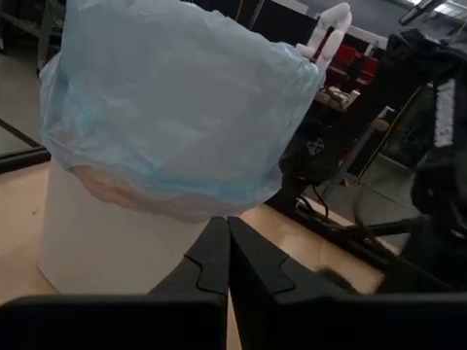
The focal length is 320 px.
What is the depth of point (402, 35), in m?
0.483
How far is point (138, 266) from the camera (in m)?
0.251
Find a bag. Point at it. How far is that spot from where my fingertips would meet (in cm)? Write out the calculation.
Where the fingertips would meet: at (230, 232), depth ≈ 11.0 cm
Bag: at (178, 96), depth ≈ 19.7 cm
Ahead = object depth − fingertip depth = 19.7 − 11.0 = 8.7 cm
Right of the fingertips ≈ -2.4 cm
Down from the fingertips ≈ -7.0 cm
Total distance = √(ahead² + right² + down²) = √(8.7² + (-2.4)² + (-7.0)²) = 11.4 cm
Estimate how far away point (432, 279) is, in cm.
34.1
